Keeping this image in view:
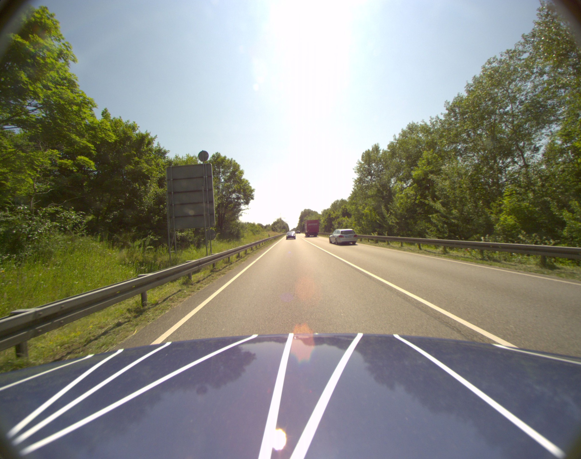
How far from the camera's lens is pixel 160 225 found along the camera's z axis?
471 inches

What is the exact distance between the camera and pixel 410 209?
817 inches

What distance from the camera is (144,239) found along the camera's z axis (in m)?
11.4

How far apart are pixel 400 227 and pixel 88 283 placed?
2137cm

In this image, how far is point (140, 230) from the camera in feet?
39.1

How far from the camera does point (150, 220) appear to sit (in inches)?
485

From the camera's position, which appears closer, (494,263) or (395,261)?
(494,263)

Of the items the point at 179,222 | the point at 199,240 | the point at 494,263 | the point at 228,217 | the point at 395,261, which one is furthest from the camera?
the point at 228,217

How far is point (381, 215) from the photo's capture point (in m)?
22.8

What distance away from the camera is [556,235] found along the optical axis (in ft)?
31.9

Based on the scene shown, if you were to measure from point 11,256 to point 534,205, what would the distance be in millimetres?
20147

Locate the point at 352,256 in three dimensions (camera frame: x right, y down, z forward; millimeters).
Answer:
(3536, 1440, 11937)

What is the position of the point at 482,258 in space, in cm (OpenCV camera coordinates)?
(774, 108, 826)

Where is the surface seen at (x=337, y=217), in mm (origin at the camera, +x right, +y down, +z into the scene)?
(12173, -3826, 53748)

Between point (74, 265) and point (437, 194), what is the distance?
19087mm

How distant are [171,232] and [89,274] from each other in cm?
569

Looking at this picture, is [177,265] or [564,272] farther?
[177,265]

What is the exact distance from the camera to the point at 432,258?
10172 millimetres

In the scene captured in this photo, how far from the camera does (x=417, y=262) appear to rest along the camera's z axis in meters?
9.46

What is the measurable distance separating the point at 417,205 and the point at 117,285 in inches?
910

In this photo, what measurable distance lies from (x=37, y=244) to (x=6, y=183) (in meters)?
2.35

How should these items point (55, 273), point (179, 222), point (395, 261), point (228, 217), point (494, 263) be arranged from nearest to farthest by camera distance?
point (55, 273)
point (494, 263)
point (395, 261)
point (179, 222)
point (228, 217)

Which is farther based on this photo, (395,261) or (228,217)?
(228,217)
